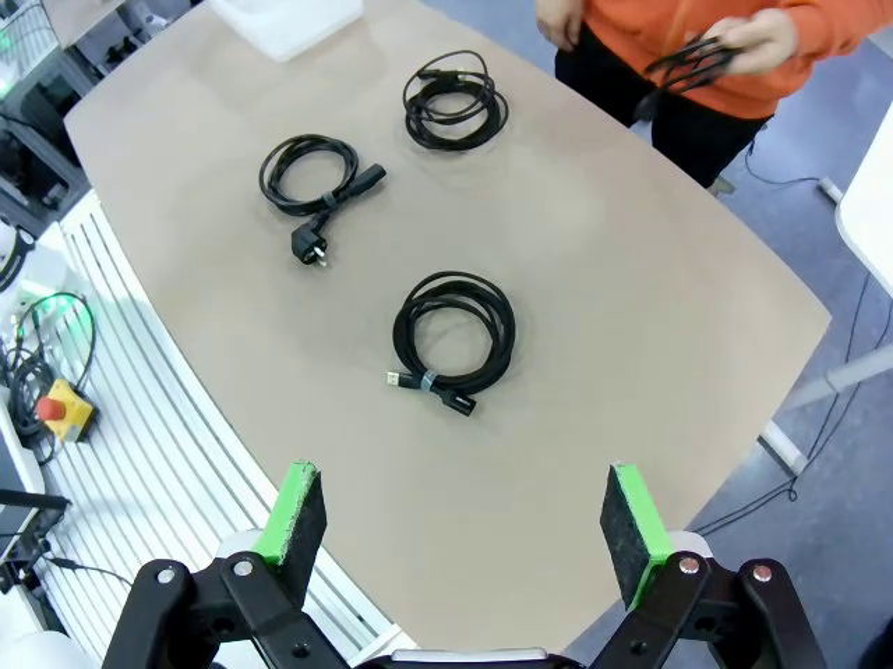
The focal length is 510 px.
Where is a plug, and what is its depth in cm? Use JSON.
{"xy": [309, 244], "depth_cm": 54.3}
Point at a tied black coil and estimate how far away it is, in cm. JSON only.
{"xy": [438, 82], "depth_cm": 62.6}
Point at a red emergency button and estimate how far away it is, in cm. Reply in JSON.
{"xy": [50, 410], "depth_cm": 61.1}
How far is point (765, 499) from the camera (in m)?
1.231
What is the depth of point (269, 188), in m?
0.599
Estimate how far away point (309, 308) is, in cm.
55.8
